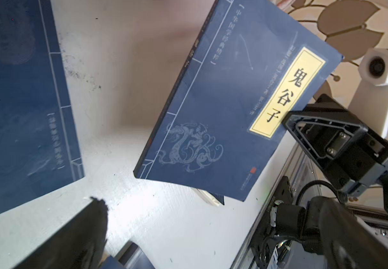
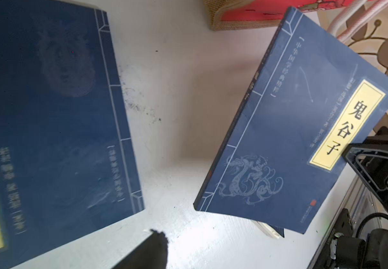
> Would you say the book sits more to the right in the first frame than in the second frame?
No.
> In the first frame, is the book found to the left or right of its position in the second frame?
Left.
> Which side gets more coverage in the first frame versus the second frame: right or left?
Right.
